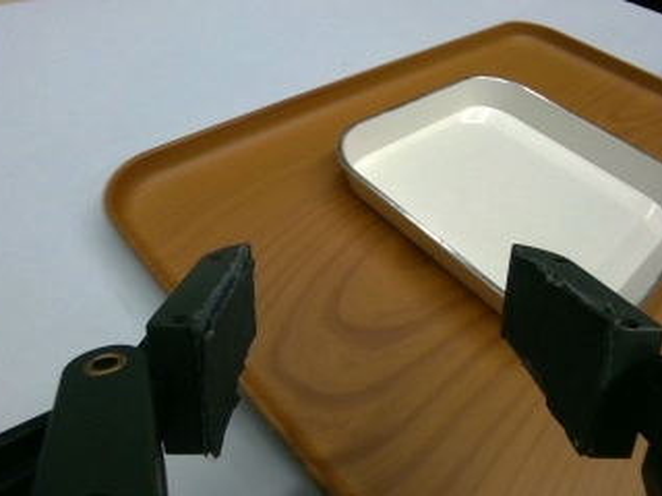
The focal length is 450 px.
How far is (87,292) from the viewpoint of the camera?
0.182 metres

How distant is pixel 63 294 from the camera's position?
18.1 centimetres

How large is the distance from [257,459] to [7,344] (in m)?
0.103

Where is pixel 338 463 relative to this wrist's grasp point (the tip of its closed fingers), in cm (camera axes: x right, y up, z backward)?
(-1.0, -6.3, -3.3)

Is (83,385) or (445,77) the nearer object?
(83,385)

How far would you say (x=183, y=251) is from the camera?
194 millimetres

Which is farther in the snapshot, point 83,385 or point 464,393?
point 464,393

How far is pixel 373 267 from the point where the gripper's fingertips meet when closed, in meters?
0.088

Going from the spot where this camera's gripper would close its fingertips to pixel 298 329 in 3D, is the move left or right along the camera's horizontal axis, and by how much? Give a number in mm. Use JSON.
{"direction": "left", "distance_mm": 25}

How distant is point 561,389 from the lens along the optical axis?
0.079m

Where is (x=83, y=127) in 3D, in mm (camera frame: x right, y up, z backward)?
(-137, 67, -251)

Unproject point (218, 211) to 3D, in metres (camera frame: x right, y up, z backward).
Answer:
(-0.053, 0.017, -0.212)

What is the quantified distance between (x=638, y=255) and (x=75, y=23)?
389mm

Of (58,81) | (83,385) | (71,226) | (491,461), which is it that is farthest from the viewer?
(58,81)

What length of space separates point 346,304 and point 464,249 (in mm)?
68

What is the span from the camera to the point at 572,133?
0.878ft

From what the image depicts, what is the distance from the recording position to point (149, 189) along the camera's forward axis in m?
0.215

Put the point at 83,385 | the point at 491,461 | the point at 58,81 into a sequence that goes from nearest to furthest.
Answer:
the point at 83,385 → the point at 491,461 → the point at 58,81

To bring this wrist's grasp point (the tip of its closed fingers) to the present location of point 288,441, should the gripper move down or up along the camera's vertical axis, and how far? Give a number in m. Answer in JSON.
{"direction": "down", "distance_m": 0.053}

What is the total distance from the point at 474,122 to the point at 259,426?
0.226 m

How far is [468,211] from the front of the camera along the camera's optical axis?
0.231 m

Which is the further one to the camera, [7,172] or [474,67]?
[474,67]

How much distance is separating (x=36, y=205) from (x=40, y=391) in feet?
0.307

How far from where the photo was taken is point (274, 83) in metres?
0.302

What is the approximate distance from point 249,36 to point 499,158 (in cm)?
20.9

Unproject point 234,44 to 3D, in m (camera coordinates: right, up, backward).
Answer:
(-0.070, 0.150, -0.330)

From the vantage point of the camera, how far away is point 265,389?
15.9 cm
